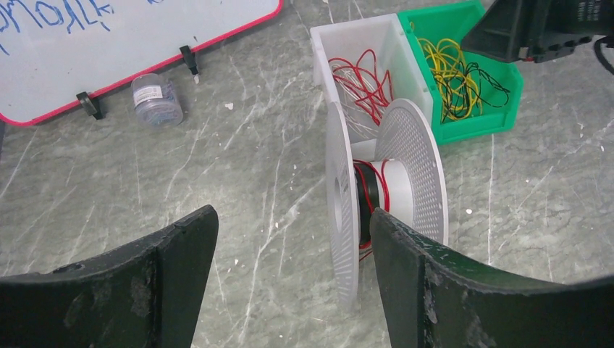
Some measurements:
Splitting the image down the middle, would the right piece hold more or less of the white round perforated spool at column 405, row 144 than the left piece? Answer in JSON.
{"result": "more"}
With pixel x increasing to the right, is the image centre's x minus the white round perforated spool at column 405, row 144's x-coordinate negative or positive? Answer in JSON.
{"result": "negative"}
